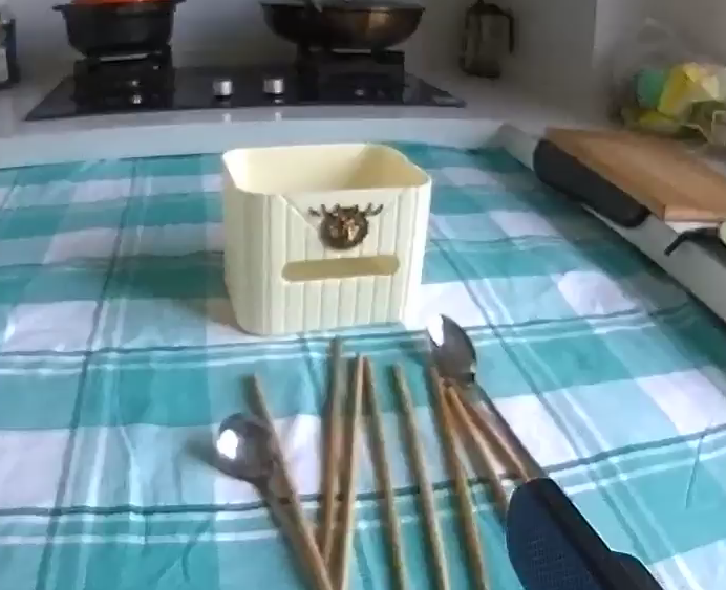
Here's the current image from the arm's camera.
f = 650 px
Which one is more distant from the lens: pixel [660, 562] or pixel [155, 441]?
Pixel [155, 441], by depth.

need distance pixel [559, 222] to pixel [155, 441]
Approximately 582 millimetres.

In this image, which is closer: pixel [124, 118] or pixel [358, 496]?
Pixel [358, 496] sits closer.

Give me the depth of pixel [710, 109].
Pixel [710, 109] sits about 952 millimetres away.

Report the depth value at pixel [559, 222].
Roughly 796 millimetres.

how far apart pixel [660, 562] and pixel [358, 496]
195 millimetres

quick q: pixel [369, 228] under 200 millimetres from the cam? Reply YES or NO.
NO.

Judging from the image, how far is pixel [124, 118] from pixel [369, 228]?
It comes to 596 millimetres.

